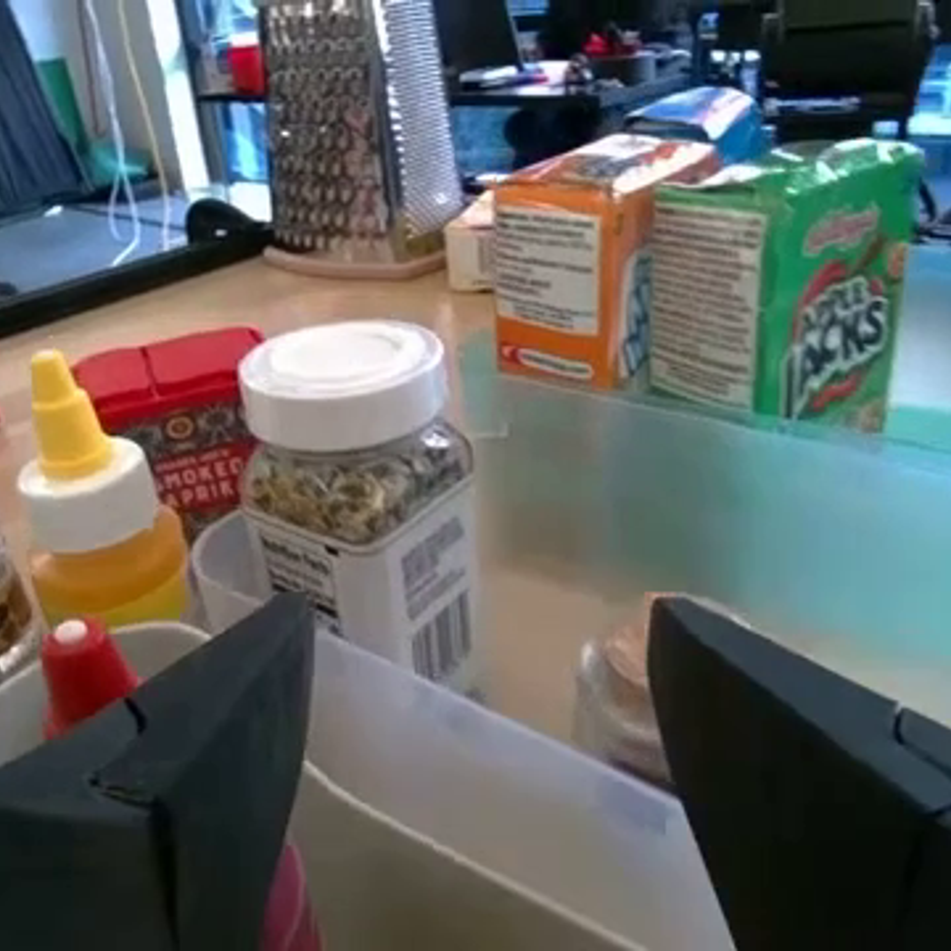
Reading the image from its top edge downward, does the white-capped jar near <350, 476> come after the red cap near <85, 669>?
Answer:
No.
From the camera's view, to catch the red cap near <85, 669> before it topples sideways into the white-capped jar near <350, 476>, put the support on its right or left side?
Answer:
Right.
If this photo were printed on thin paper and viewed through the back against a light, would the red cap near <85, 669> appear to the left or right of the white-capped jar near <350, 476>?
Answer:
Right.
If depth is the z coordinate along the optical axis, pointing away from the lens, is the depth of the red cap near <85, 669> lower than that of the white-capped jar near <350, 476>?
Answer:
Yes.
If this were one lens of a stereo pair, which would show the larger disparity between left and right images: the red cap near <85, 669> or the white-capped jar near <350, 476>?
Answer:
The red cap.
